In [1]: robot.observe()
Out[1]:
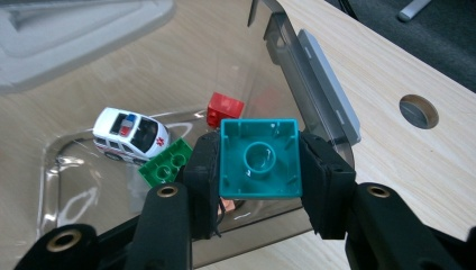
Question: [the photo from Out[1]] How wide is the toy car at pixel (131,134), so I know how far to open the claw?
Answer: ~43 millimeters

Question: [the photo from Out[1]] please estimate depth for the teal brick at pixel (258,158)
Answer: ~97 millimeters

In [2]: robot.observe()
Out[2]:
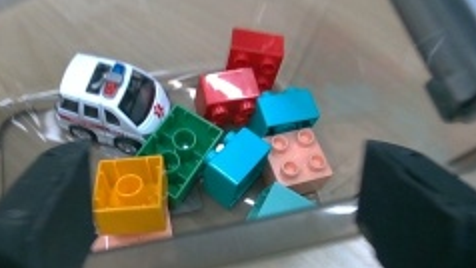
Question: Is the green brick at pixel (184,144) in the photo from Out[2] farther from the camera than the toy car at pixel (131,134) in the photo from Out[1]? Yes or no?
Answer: yes

